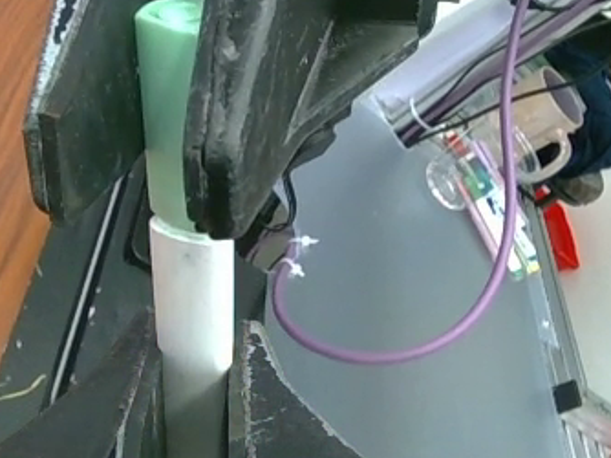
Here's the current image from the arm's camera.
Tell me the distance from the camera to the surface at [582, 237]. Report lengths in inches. 104.9 inches.
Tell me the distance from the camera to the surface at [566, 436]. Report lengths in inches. 29.0 inches.
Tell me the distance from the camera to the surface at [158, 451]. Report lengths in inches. 4.8 inches.
